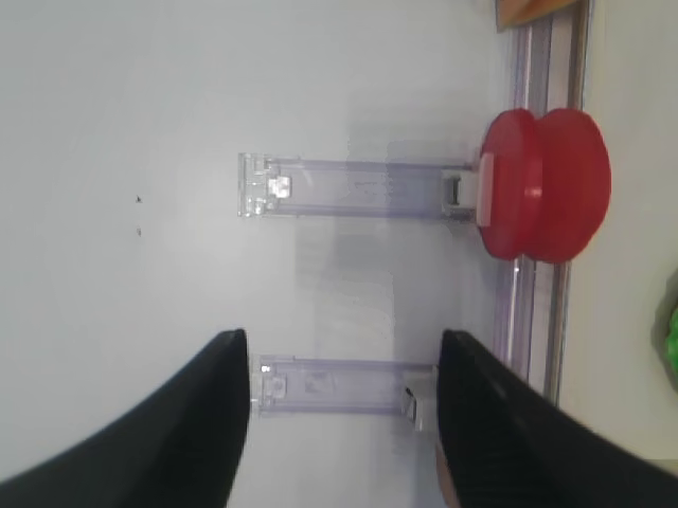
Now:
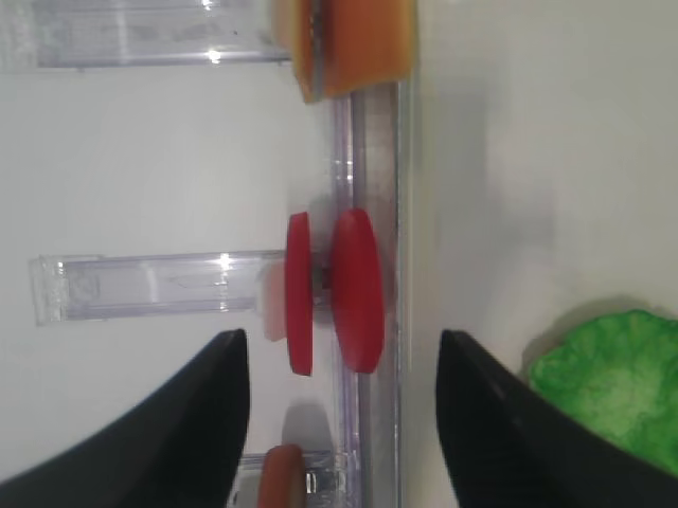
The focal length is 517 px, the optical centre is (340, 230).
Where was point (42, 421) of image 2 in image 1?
[218, 310]
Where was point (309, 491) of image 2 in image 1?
hidden
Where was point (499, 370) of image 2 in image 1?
on the gripper
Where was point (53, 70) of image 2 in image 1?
out of view
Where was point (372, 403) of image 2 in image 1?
[523, 318]
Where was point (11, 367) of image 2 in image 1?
[196, 255]
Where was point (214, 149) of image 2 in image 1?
[406, 68]
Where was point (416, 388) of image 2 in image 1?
[565, 307]
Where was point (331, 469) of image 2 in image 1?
hidden
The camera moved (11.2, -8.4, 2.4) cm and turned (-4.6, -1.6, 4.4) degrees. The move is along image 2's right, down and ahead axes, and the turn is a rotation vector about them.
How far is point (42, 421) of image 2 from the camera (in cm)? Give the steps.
Match in image 1: (218, 310)
Lens distortion: small
Corrected for the turn = (218, 310) rotated by (4.6, 1.6, -4.4) degrees = (239, 276)
Shift in x = 239 - 42 = 197 px
Pixels from centre = 239 - 340 = -101 px
Depth = (focal length * move right - pixels from centre * move ahead) / shift = (517 * 11.2 - (-101) * 2.4) / 197 = (5790.4 - (-242.4)) / 197 = 6032.8 / 197 = 30.6 cm
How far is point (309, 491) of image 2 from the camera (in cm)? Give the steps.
Match in image 1: hidden, so can't triangulate
Depth: about 32.0 cm
